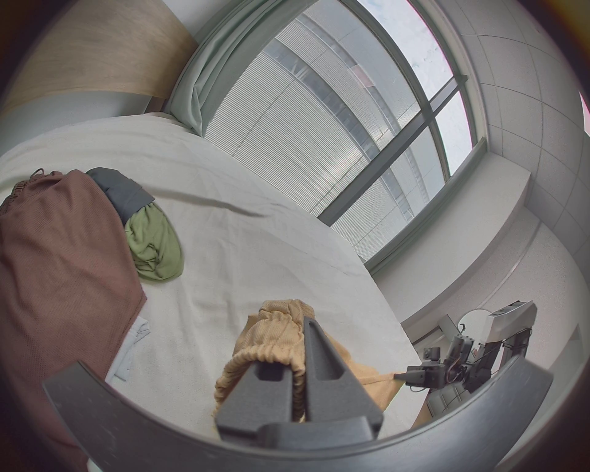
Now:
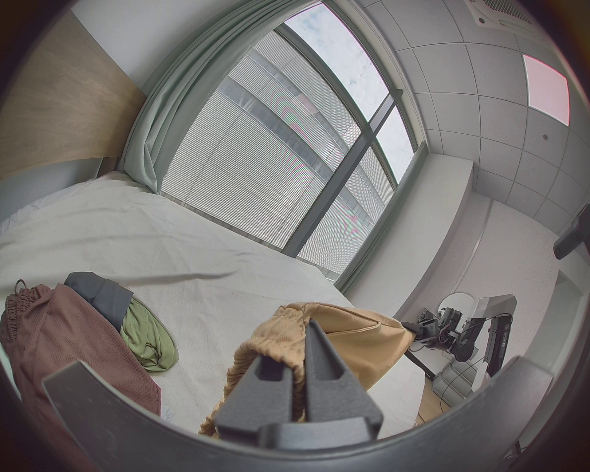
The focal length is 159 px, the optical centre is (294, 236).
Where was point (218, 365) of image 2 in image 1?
[225, 293]
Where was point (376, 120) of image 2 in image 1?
[437, 101]
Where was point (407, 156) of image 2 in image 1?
[465, 149]
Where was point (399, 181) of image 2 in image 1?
[452, 173]
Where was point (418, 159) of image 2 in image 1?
[476, 155]
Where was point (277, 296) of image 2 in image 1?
[306, 252]
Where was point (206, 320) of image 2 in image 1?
[226, 246]
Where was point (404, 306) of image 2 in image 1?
[426, 308]
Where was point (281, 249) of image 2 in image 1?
[316, 216]
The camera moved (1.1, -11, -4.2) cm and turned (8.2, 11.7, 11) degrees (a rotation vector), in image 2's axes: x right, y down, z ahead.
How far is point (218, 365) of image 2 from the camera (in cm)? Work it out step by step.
Same point in image 1: (225, 293)
Lens distortion: too large to triangulate
Depth: about 26.6 cm
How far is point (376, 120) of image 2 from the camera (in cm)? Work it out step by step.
Same point in image 1: (437, 101)
Lens distortion: too large to triangulate
Depth: about 147.3 cm
